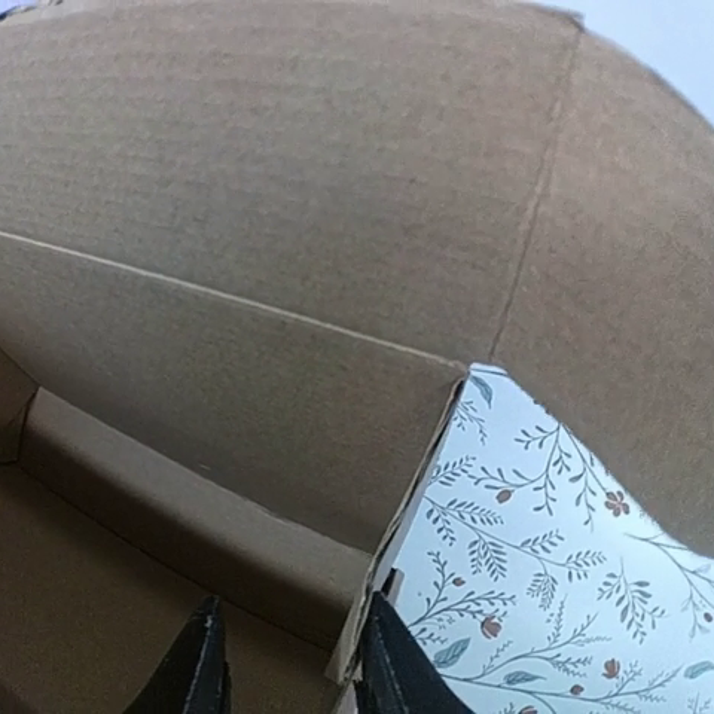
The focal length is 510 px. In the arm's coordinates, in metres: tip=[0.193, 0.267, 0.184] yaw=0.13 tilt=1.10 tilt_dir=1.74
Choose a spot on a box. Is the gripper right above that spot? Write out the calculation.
Box: at (52, 490)
Where the gripper would land: (322, 662)
Error right in the image: about -0.170 m
Error up in the image: about 0.102 m
Image right, in the arm's axes = (cos(yaw), sin(yaw)) = (cos(0.13), sin(0.13)) = (0.992, 0.130)
Image up, in the arm's axes = (-sin(yaw), cos(yaw)) = (-0.130, 0.992)
Move = error right * image right + error up * image up = -0.170 * (0.992, 0.130) + 0.102 * (-0.130, 0.992) = (-0.182, 0.079) m
Target = tip + move = (0.193, 0.267) + (-0.182, 0.079) = (0.011, 0.346) m
Distance to move = sqrt((-0.182)^2 + 0.079^2) = 0.198 m
Lined up (within 0.02 m)? 0.198 >= 0.02, so no
